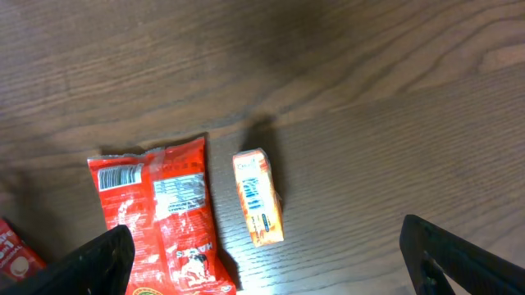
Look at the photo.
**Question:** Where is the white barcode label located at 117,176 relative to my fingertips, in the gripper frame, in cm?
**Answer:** Left: 12.7 cm, down: 5.1 cm, forward: 13.0 cm

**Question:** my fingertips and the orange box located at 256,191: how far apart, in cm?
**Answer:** 11.3 cm

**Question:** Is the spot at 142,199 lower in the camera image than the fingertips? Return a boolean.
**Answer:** False

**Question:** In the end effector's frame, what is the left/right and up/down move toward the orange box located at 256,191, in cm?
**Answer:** Left: 0.4 cm, down: 4.7 cm

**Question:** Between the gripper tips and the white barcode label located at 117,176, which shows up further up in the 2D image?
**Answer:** The white barcode label located at 117,176

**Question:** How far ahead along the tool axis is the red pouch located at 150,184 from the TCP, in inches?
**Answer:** 4.9 in

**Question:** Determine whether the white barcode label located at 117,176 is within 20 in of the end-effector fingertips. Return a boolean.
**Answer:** True

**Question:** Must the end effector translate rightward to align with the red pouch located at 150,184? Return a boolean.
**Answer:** False

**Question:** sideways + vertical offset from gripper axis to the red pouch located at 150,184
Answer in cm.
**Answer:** Left: 9.6 cm, down: 5.6 cm

